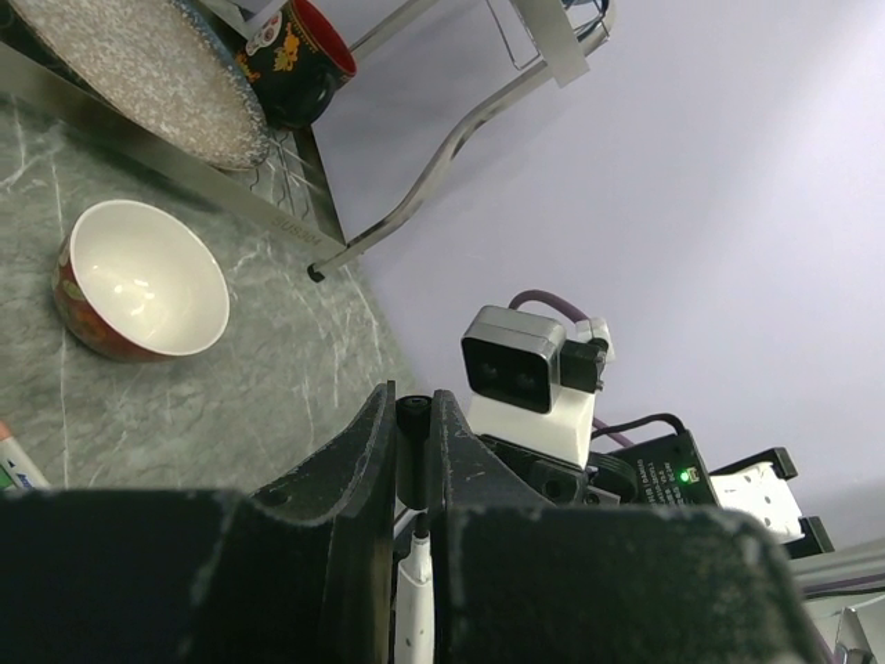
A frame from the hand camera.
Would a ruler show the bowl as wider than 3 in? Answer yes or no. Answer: yes
